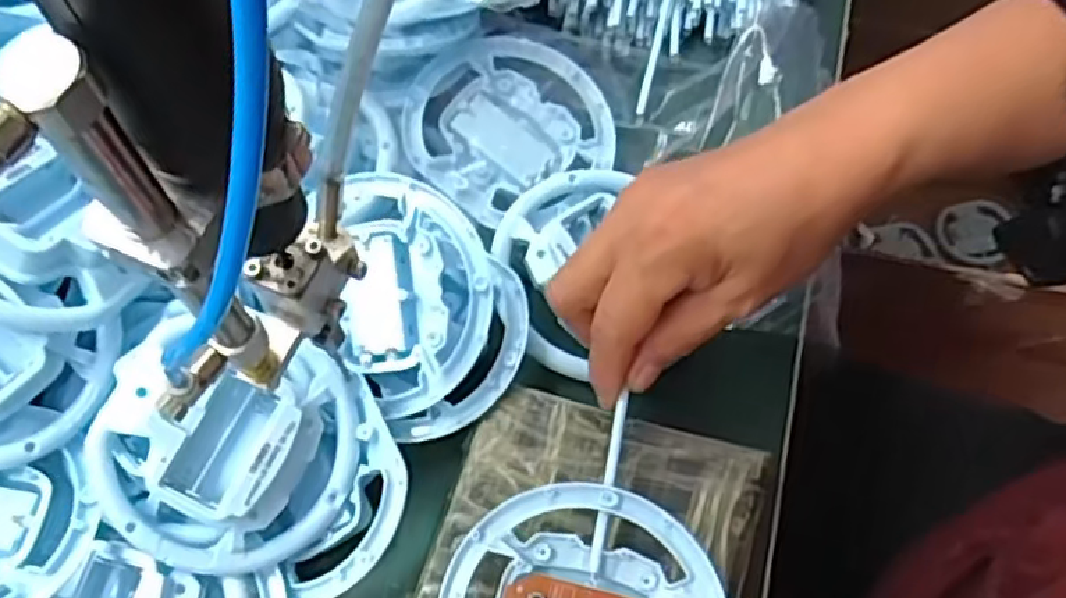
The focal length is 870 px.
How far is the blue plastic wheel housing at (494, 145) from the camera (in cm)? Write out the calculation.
Edge pixels: (413, 171), (592, 78)
True size: about 10.1 cm
Size in the image = sqrt((592 - 413)^2 + (171 - 78)^2) = 202 px
Depth = focal length * true size / size in the image = 870 * 10.1 / 202 = 43.5 cm
